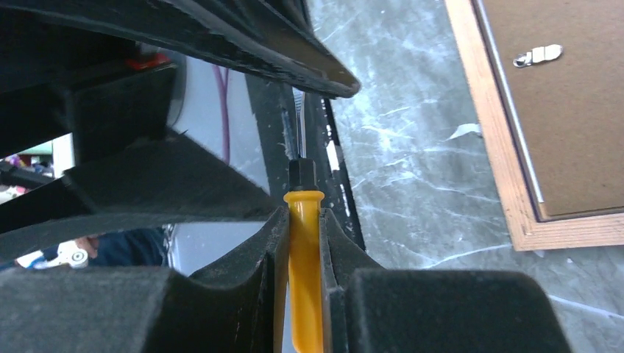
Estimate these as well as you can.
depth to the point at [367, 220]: 287 mm
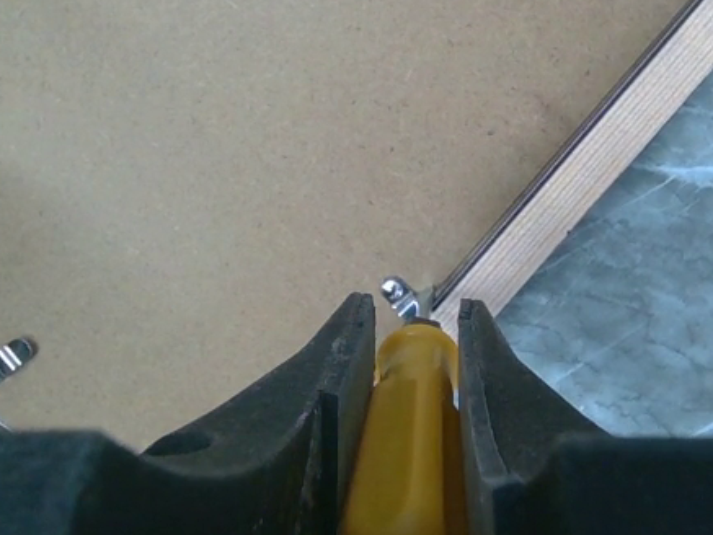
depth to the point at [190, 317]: 226 mm
